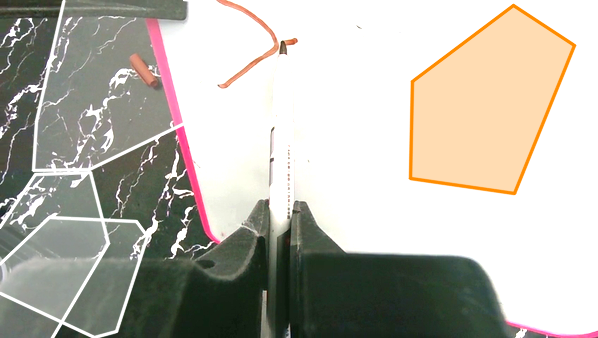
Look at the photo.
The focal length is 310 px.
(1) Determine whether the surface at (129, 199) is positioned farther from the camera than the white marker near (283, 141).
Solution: Yes.
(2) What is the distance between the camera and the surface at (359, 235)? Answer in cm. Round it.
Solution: 23
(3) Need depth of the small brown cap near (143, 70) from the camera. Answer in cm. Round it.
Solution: 35
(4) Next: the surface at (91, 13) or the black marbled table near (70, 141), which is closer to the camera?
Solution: surface at (91, 13)
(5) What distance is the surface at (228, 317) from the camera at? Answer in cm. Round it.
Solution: 5
